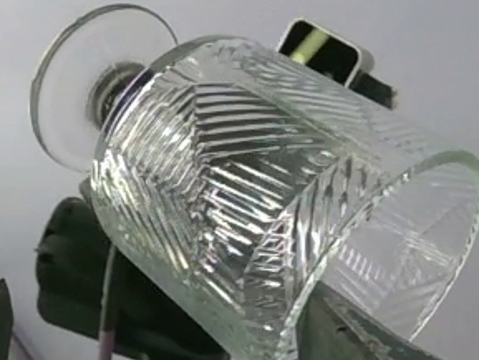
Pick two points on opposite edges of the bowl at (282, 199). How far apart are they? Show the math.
True span ~ 8.7 cm
Opposite edges: (117, 108), (431, 313)
Apparent span = sqrt((431 - 117)**2 + (313 - 108)**2) = 375 px
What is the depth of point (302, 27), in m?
0.372
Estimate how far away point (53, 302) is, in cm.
41.1
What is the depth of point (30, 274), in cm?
78.8
